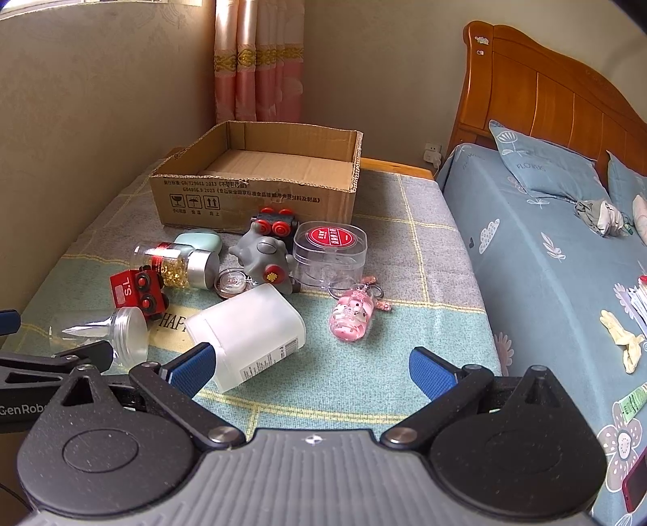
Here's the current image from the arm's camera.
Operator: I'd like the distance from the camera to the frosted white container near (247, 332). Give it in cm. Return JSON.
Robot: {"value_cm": 22.1}
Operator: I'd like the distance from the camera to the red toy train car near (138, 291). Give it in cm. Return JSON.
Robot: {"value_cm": 25.0}
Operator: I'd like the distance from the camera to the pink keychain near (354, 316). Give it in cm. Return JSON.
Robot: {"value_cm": 25.6}
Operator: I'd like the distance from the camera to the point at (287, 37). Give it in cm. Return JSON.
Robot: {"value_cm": 80.2}
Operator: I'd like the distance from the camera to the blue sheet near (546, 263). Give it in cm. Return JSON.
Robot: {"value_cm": 55.2}
